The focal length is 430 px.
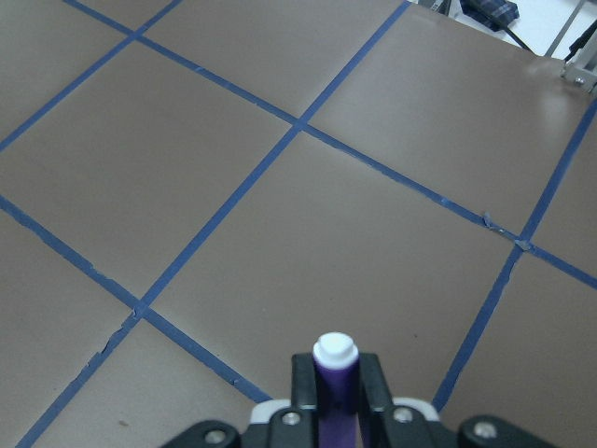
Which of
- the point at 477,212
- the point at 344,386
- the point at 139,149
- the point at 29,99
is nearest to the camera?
the point at 344,386

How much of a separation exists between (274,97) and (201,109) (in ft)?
0.265

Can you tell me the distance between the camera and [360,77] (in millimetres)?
486

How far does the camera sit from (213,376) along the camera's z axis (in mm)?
345

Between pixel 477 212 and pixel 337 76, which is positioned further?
pixel 337 76

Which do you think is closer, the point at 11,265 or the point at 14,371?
the point at 14,371

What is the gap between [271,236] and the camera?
39.9 cm

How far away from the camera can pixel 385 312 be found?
0.367 meters

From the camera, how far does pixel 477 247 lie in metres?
0.394

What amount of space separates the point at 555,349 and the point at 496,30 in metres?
0.448

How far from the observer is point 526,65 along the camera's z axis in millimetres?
491

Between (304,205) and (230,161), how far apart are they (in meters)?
0.090

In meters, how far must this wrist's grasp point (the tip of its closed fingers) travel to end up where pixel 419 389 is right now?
0.209

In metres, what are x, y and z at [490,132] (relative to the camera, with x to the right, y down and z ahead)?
(0.197, -0.098, 0.451)

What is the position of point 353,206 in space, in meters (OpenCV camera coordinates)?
(0.050, -0.018, 0.413)

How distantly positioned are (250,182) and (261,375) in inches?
7.16

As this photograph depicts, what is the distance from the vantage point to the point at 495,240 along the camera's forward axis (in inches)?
15.62

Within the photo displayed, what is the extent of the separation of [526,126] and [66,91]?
1.637 ft

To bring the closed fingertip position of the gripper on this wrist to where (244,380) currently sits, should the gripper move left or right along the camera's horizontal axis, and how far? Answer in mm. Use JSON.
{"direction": "left", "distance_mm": 57}

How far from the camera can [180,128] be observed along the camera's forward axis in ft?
1.492

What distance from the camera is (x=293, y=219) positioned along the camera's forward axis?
0.407 m

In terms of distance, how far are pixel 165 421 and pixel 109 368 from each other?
0.210ft

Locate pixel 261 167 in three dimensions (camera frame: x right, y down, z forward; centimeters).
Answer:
(-3.9, -5.8, 43.3)

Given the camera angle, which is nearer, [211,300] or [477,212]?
[211,300]

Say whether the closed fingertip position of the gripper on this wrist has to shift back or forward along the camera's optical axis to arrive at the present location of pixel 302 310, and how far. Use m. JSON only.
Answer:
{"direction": "forward", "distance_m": 0.208}

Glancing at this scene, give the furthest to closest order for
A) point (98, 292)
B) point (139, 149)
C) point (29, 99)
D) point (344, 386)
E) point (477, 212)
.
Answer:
point (29, 99) → point (139, 149) → point (477, 212) → point (98, 292) → point (344, 386)

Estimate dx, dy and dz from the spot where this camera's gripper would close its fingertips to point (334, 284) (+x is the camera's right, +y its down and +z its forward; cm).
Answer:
(1.7, -0.6, 21.8)
